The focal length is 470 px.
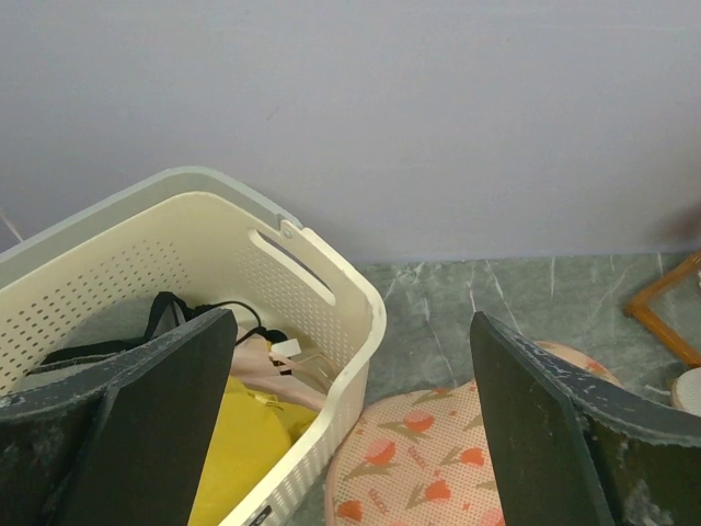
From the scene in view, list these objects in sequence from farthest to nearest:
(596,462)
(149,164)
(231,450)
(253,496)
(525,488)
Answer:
1. (149,164)
2. (231,450)
3. (253,496)
4. (525,488)
5. (596,462)

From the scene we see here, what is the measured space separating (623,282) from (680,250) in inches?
4.37

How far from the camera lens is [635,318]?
1.825ft

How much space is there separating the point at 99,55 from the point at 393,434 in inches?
16.52

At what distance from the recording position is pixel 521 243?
1.977ft

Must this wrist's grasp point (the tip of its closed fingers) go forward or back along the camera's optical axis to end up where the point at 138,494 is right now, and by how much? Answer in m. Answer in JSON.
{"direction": "back", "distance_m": 0.056}

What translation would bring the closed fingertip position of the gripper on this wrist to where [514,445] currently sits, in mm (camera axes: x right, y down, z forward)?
(36, 23, -45)

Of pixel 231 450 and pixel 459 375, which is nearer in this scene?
pixel 231 450

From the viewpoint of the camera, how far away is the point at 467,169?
0.51 meters

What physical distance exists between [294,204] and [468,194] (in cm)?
19.9

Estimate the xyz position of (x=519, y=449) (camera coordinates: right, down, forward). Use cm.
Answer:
(3.7, 4.1, 10.1)

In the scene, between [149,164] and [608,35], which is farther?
[149,164]

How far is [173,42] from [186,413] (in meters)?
0.38

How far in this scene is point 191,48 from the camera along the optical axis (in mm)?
405

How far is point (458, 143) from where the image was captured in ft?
1.58

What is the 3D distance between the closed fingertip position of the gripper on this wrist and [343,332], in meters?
0.28

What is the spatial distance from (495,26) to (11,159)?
48.5 centimetres

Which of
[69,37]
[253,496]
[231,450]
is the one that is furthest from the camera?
[69,37]

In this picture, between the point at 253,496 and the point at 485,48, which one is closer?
the point at 253,496

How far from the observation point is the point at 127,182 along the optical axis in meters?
0.51

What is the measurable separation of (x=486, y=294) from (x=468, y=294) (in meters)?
0.02

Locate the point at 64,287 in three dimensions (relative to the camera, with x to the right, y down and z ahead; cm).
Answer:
(-25.0, 2.2, 42.2)

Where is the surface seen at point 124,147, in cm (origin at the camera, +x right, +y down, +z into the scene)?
(-22.5, -11.5, 48.0)

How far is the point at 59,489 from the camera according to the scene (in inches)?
2.74

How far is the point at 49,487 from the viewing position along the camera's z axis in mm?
68

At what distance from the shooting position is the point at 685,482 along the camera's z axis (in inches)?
1.94

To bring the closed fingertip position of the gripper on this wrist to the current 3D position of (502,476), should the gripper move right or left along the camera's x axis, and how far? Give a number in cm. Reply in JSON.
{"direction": "right", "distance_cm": 3.7}
